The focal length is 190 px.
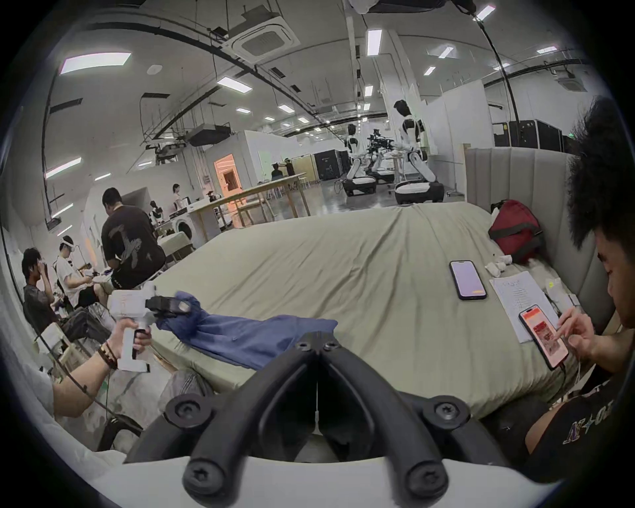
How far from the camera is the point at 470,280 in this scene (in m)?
0.389

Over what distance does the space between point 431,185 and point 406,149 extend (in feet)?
1.871

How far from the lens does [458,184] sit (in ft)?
7.966

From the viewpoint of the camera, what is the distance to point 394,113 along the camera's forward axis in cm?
426.2

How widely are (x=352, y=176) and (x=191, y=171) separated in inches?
273.58

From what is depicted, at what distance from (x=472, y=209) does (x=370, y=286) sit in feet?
2.720

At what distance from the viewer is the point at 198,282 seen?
30.07 inches

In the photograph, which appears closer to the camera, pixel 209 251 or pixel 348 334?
pixel 348 334

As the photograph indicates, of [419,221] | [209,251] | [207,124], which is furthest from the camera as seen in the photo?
[207,124]

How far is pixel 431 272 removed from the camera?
0.476 metres

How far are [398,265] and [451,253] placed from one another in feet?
0.655

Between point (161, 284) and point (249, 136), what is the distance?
7.308 metres

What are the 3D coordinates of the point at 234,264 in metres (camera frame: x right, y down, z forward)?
(-0.403, 0.049, 0.851)

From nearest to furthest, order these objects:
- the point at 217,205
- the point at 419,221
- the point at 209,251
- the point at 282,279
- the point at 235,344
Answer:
the point at 235,344 < the point at 282,279 < the point at 419,221 < the point at 209,251 < the point at 217,205

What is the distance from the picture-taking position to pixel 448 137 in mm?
2247

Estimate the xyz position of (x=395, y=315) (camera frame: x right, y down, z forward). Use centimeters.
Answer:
(17.5, 13.8, 38.5)

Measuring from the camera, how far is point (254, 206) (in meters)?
3.297

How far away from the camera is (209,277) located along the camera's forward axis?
0.784 m

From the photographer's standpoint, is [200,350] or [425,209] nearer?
[200,350]

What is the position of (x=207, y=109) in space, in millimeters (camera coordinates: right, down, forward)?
(-4691, -6154, 5507)

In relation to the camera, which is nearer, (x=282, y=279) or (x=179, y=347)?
(x=179, y=347)

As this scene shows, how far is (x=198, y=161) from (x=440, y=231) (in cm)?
888.6

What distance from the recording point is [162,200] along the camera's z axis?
5.383 m
